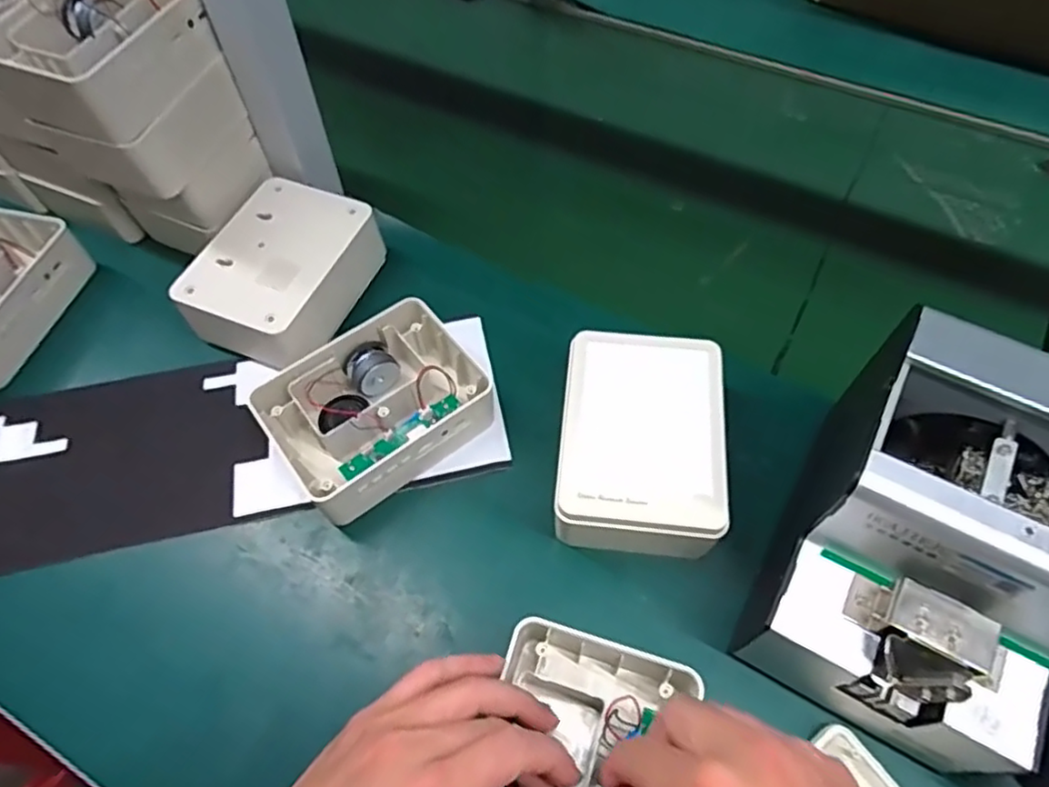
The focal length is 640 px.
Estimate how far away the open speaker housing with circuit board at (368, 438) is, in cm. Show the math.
Edge pixels: (289, 468), (461, 347)
Physical size: about 15.0 cm
Size in pixels = sqrt((461 - 289)^2 + (468 - 347)^2) = 210 px
Distance from the camera = focal length * physical size / size in pixels = 640 * 15.0 / 210 = 45.7 cm
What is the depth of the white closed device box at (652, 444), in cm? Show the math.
Edge pixels: (642, 334), (642, 553)
Physical size: about 14.8 cm
Size in pixels = 553 - 334 = 219 px
Distance from the camera = focal length * physical size / size in pixels = 640 * 14.8 / 219 = 43.3 cm
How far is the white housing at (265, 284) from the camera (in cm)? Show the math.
Edge pixels: (352, 198), (219, 347)
Physical size: about 16.0 cm
Size in pixels = sqrt((352 - 219)^2 + (347 - 198)^2) = 200 px
Distance from the camera = focal length * physical size / size in pixels = 640 * 16.0 / 200 = 51.2 cm
